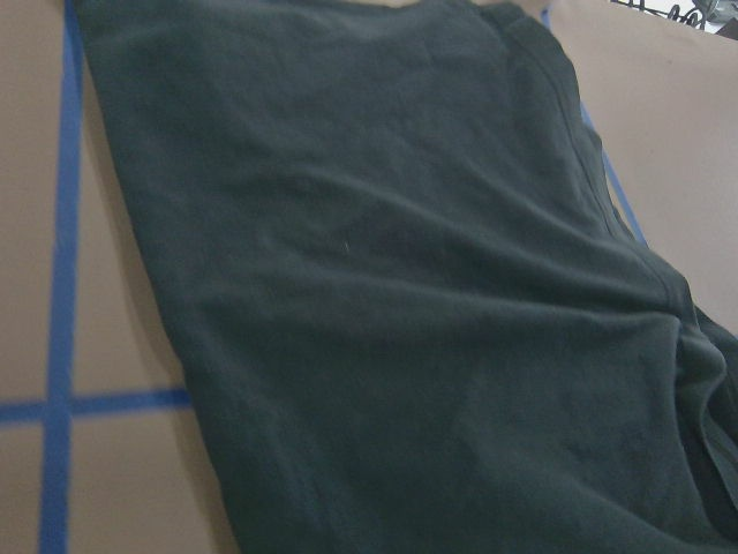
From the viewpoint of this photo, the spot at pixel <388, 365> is twenty-eight centimetres away.
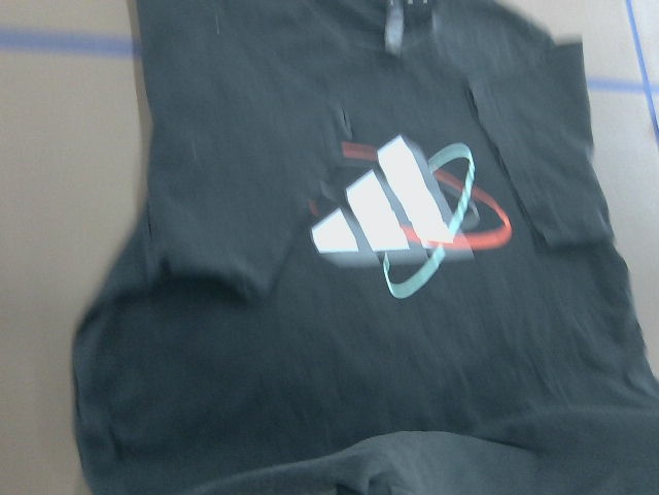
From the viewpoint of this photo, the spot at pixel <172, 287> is thirty-six centimetres away.
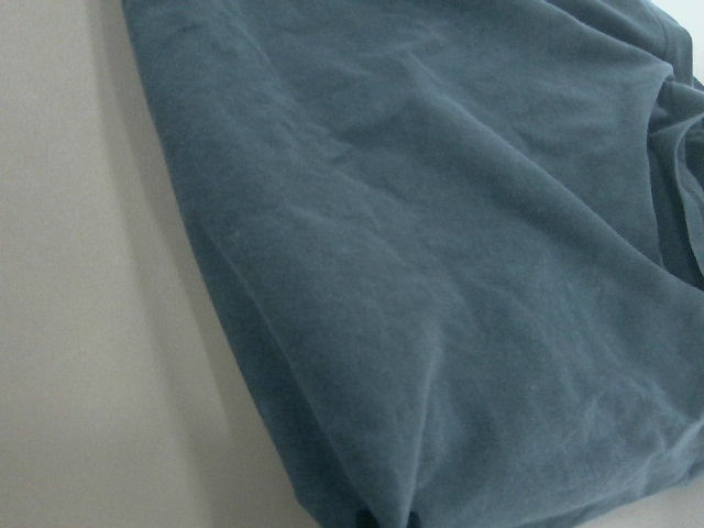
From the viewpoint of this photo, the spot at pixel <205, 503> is sixteen centimetres away.
